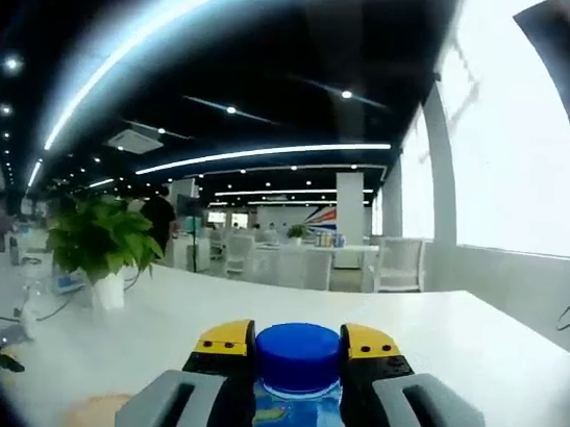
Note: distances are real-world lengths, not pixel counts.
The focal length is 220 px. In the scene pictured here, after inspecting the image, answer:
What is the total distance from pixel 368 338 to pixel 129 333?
0.54m

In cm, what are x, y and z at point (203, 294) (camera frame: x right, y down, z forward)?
(-31.8, 31.1, 77.4)

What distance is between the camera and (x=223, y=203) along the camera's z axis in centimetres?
512.2

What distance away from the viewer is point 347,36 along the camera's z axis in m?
1.69

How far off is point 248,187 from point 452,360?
5841 mm

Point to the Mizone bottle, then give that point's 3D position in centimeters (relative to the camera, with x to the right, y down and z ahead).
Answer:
(297, 398), at (0.4, 7.9, 6.9)

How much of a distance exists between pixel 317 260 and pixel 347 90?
253.9 centimetres

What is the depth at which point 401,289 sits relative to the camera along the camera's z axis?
1.71m

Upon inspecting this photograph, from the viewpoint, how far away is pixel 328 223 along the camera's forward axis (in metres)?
4.90

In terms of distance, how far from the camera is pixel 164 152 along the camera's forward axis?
13.313 feet

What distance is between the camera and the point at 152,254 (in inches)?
21.98

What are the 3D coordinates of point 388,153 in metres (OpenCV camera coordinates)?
(2.193, -1.298, 4.233)

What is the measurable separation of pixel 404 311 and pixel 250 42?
2598 mm

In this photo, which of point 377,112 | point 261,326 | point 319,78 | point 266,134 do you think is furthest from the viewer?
point 266,134

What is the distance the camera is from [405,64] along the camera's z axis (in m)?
1.91

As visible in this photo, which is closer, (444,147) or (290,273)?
(290,273)

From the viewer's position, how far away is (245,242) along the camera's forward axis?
2911mm

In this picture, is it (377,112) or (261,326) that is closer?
(261,326)
